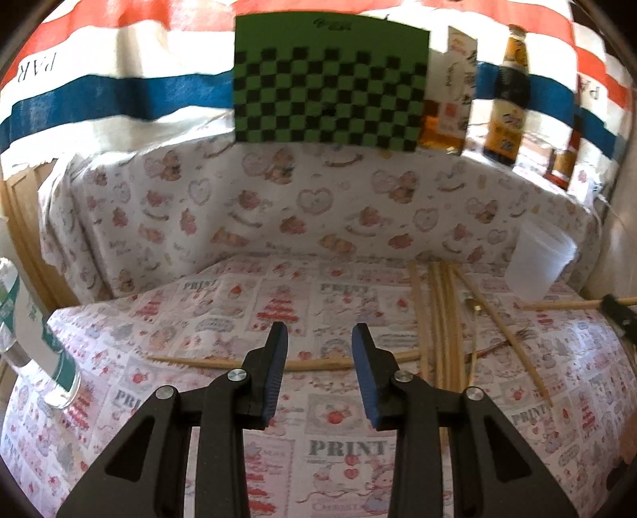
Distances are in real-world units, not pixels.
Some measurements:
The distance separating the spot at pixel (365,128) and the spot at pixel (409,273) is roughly 18cm.
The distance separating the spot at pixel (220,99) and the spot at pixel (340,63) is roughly 16cm.
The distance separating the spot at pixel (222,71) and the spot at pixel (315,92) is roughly 14cm.
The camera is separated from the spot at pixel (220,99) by 23cm.
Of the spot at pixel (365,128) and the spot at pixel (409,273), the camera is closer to the spot at pixel (365,128).
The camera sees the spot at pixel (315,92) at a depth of 17cm.
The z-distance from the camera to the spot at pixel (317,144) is 22cm.
